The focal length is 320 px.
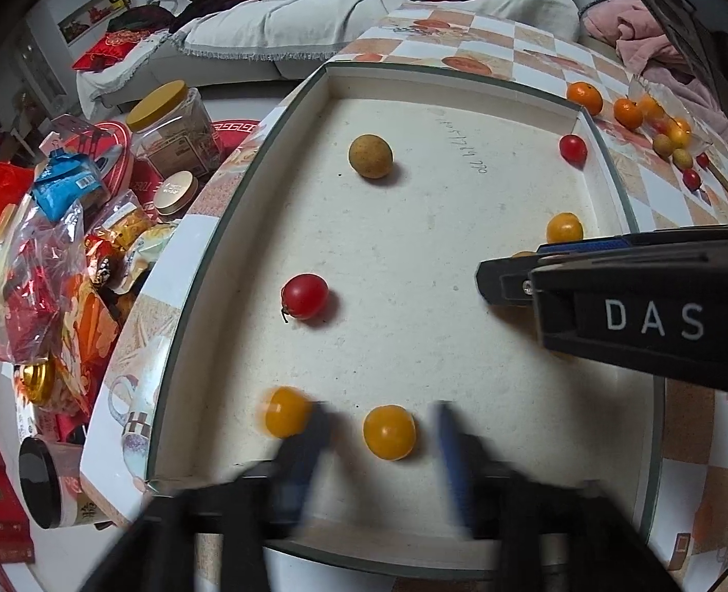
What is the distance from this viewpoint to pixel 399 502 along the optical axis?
0.357 ft

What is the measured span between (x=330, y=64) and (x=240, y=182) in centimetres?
14.1

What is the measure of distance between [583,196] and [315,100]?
202mm

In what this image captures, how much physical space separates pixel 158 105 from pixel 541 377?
0.518 m

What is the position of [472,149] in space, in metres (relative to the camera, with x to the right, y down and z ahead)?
(0.071, -0.100, 0.189)

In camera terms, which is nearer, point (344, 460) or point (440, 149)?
point (344, 460)

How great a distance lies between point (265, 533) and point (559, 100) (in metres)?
0.300

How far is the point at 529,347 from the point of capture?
0.131 meters

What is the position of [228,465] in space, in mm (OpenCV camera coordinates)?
(-63, 75, 120)

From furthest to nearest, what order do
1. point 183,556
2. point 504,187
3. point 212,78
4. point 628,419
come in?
point 212,78, point 504,187, point 628,419, point 183,556

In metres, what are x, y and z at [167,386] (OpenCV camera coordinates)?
(-0.080, 0.034, 0.106)

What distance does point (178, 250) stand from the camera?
17.8cm

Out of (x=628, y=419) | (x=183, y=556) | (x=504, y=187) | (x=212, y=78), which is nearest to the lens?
(x=183, y=556)

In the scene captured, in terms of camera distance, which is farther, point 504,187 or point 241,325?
point 504,187

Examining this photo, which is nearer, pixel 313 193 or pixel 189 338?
pixel 189 338

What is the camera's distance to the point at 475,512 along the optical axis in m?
0.059

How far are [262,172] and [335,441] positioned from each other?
5.56 inches

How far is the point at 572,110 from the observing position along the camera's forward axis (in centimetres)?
17.9

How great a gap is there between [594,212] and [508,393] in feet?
0.464

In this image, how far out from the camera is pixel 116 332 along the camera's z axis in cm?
25.1

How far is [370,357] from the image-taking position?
135 millimetres

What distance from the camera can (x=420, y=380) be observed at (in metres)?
0.129

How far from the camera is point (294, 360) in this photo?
0.451ft
